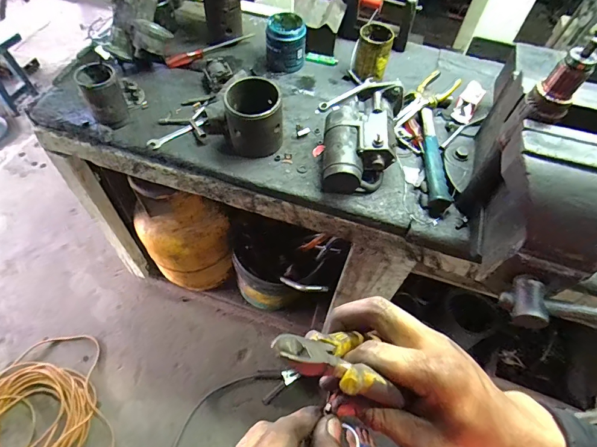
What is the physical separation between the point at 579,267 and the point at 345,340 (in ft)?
1.258

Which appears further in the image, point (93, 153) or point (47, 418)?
point (47, 418)

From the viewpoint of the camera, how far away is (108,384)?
129.3cm

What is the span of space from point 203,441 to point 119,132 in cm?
103.0

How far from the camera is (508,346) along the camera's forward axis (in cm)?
117.4

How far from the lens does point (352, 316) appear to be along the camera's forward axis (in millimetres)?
270

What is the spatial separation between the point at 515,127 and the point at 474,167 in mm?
270

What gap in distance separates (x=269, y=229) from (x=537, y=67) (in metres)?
0.827

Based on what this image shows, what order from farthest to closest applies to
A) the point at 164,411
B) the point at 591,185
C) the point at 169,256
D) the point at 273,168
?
the point at 164,411 → the point at 169,256 → the point at 273,168 → the point at 591,185

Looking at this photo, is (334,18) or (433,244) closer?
(433,244)

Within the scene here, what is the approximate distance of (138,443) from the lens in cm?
121.2

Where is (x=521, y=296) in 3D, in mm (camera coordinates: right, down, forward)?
(303, 99, 502)

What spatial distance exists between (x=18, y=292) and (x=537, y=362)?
1.914 metres

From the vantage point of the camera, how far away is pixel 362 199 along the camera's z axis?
28.41 inches

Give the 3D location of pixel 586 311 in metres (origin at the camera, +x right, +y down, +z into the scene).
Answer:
(0.365, 0.111, 0.467)

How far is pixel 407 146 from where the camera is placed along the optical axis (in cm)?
79.1

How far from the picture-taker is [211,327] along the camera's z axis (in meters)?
1.396

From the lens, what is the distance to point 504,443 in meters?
0.233

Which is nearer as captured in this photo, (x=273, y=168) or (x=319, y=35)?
(x=273, y=168)

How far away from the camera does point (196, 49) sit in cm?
92.8

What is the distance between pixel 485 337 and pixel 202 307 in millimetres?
1001

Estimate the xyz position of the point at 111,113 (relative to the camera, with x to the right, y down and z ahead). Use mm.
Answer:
(-395, -232, 778)

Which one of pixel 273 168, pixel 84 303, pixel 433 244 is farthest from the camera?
pixel 84 303
